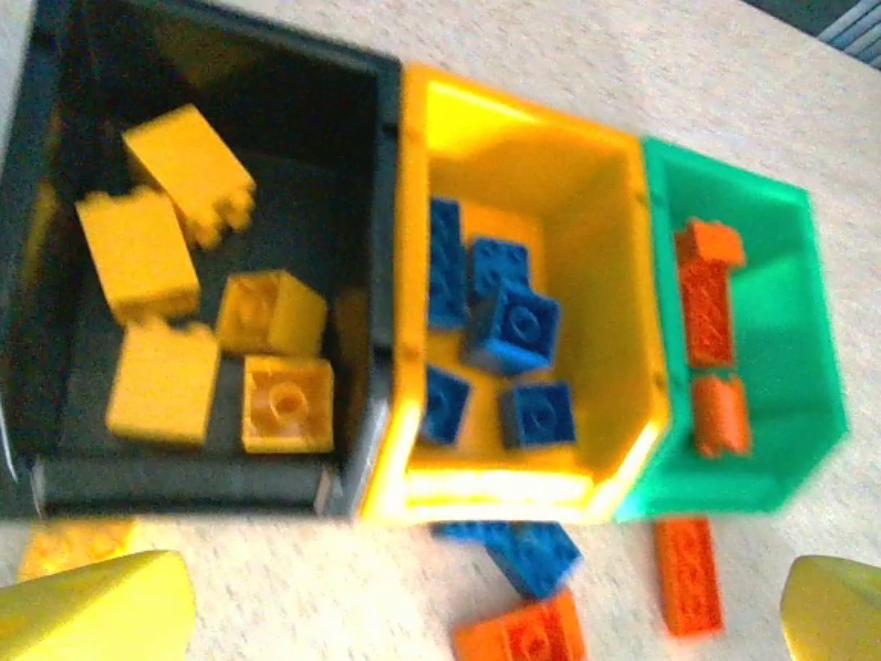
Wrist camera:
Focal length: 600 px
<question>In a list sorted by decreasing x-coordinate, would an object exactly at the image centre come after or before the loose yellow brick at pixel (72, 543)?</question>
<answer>Before</answer>
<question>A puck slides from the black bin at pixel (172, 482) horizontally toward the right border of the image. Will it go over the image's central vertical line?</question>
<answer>Yes</answer>
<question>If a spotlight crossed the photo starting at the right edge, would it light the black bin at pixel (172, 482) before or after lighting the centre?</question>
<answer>After</answer>
